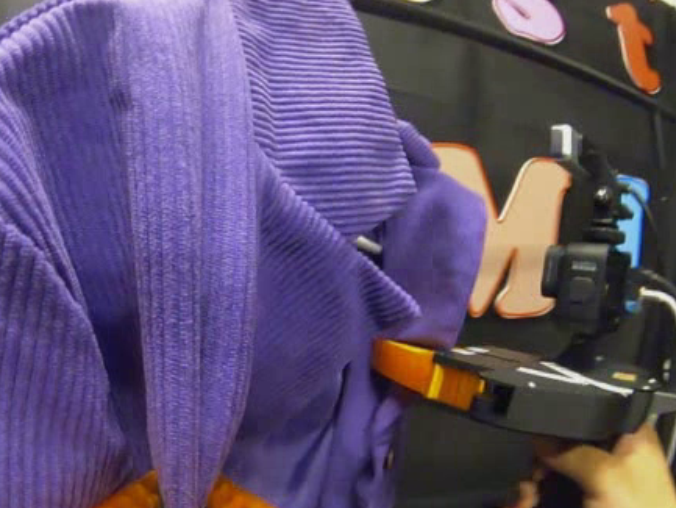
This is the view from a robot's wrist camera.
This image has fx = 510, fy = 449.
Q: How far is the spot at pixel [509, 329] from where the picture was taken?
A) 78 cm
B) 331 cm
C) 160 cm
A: A
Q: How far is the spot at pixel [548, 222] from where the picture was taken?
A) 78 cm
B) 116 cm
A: A
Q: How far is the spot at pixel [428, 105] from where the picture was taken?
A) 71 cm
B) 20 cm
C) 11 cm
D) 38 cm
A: A
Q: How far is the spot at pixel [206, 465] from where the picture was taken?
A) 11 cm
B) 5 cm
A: A
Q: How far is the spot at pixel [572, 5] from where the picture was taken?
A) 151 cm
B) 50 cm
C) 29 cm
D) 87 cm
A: D
